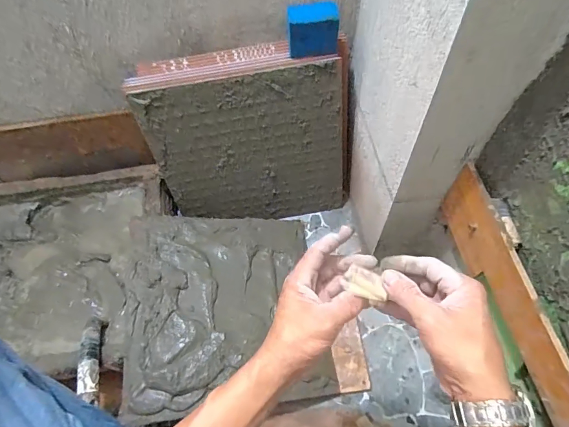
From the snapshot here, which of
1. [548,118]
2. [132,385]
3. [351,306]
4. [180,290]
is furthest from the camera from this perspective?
[180,290]

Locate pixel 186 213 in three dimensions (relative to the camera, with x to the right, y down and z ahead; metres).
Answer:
(-0.232, -0.001, 0.893)

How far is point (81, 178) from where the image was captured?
895mm

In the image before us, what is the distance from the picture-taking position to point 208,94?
0.684 meters

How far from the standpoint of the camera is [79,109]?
2.558 ft

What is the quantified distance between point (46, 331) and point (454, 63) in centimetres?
82.1

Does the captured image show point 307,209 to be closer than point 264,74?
No

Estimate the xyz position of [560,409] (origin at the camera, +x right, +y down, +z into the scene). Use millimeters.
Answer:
(318, 226, 434)

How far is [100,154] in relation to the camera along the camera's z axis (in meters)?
0.891

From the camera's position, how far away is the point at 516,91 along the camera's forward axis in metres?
0.463

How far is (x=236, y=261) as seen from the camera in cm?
79.7

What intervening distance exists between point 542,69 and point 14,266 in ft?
3.341

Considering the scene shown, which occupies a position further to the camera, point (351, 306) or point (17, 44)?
point (17, 44)

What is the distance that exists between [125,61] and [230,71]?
0.201 m

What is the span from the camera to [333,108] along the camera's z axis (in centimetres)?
73.3

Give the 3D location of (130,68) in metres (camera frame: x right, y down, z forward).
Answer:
(-0.291, -0.272, 0.709)

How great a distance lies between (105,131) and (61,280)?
334mm

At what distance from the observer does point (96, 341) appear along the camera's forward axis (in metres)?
0.690

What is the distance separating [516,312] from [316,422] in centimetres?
42.4

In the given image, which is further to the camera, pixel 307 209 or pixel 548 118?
pixel 307 209

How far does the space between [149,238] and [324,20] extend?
1.712ft

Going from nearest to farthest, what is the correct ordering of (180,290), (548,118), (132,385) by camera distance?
(548,118)
(132,385)
(180,290)

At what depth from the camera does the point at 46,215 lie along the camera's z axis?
2.923 ft
